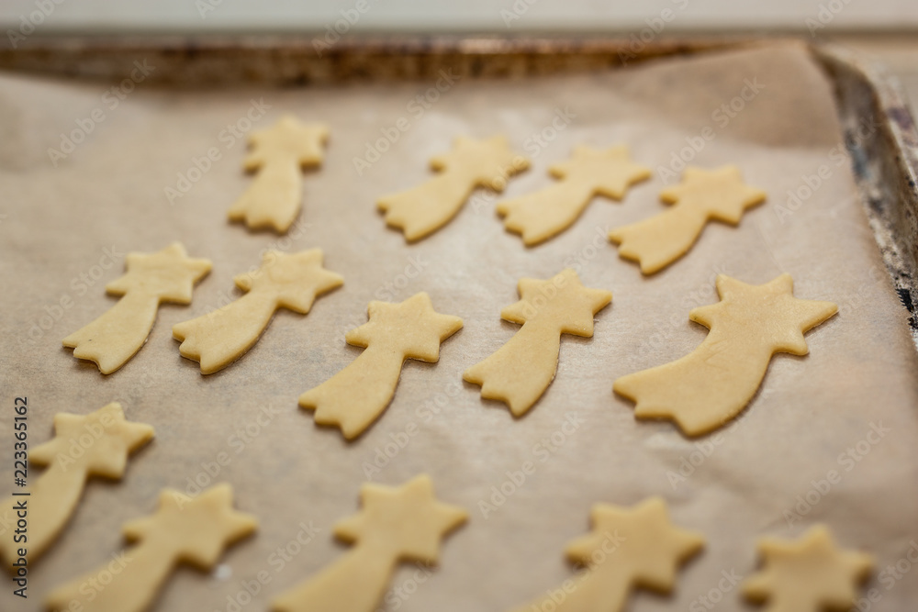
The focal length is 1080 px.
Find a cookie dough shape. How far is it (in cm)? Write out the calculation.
Pixel: (726, 355)
Endpoints: (638, 417), (831, 302)
Apparent size = sqrt((831 - 638)**2 + (417 - 302)**2) = 225 px
Real size ~ 7.4 cm
Distance = focal length * real size / apparent size = 1080 * 7.4 / 225 = 35.5 cm
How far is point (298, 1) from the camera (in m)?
0.51
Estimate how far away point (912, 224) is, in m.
0.38
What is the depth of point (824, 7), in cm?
50.7
